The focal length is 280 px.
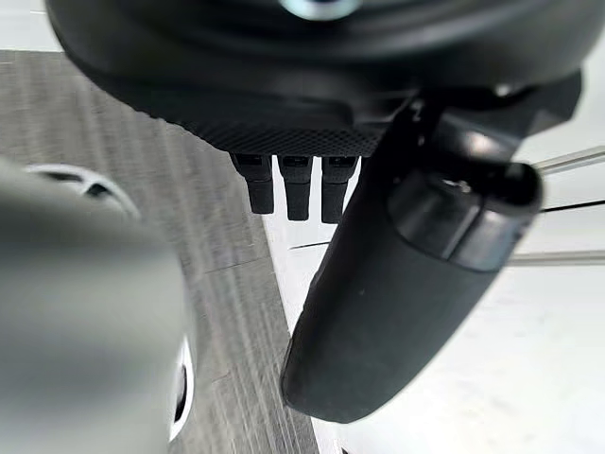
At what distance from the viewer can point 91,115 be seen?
19.57 inches

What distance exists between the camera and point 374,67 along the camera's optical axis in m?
0.044

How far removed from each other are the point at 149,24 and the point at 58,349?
0.103 metres

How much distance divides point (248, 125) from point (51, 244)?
0.348 ft

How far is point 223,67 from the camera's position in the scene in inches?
1.83

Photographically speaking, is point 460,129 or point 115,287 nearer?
point 460,129

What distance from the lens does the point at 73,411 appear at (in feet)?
0.291

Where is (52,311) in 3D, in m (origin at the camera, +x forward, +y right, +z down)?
(0.095, -0.090, 0.025)

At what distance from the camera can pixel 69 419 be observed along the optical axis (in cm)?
8.7

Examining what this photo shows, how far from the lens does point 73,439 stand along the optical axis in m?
0.087

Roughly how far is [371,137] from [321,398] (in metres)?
0.064

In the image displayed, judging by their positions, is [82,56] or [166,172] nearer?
[82,56]

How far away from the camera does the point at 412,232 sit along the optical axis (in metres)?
0.044

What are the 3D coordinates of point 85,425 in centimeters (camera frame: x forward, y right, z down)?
(9.2, -7.7, 6.2)

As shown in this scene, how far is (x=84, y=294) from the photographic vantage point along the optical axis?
0.112 metres

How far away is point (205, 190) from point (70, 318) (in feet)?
1.693

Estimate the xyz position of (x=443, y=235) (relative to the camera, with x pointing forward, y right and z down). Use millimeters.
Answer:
(43, 19, -1)

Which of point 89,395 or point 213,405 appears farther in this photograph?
point 213,405

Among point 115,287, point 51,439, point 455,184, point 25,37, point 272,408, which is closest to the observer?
point 455,184

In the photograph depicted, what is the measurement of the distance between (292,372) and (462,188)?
5.3 cm

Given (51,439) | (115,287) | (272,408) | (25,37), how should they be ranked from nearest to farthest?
1. (51,439)
2. (115,287)
3. (25,37)
4. (272,408)

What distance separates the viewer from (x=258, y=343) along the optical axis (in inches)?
23.91

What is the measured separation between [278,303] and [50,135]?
0.512 metres
